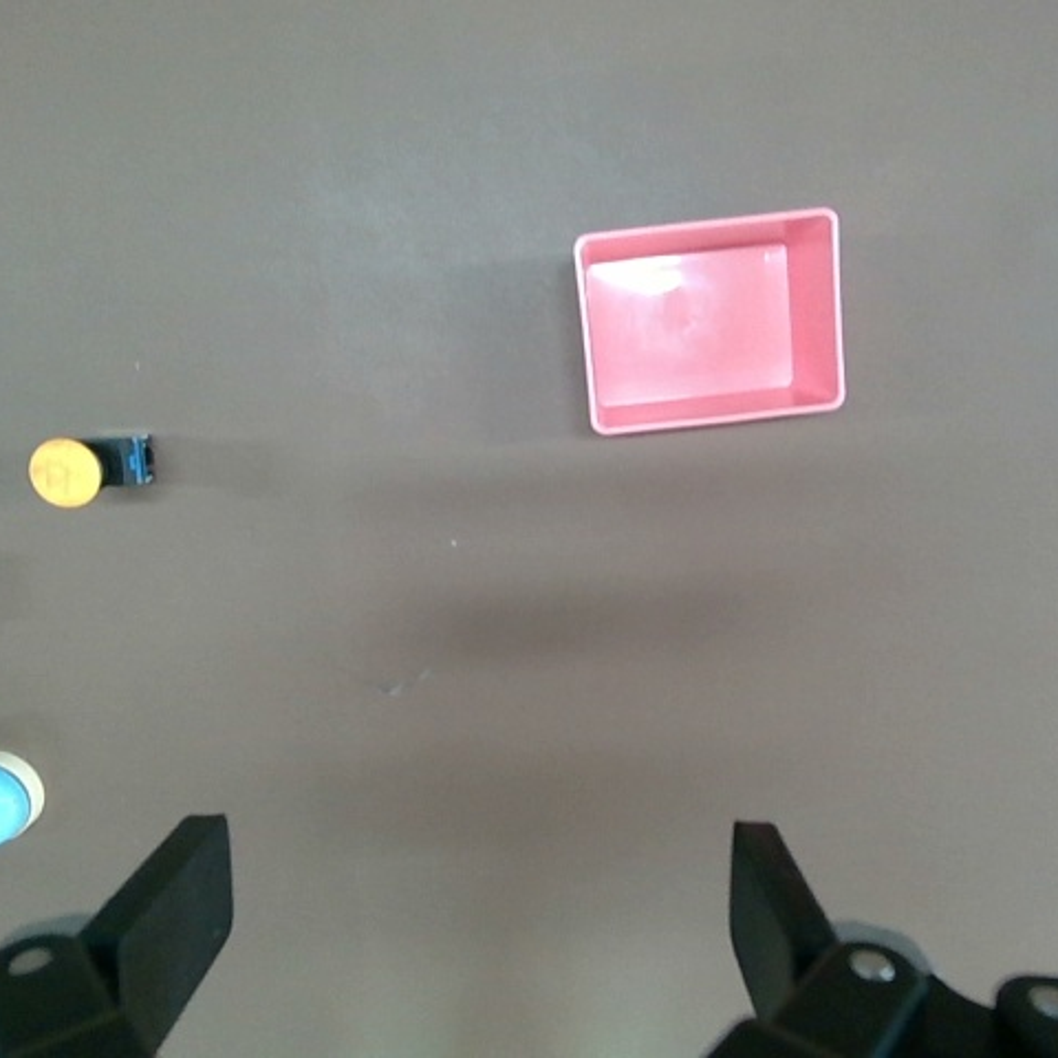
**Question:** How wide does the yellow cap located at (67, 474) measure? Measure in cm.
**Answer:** 4.0

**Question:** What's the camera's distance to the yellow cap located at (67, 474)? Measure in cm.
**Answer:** 48.0

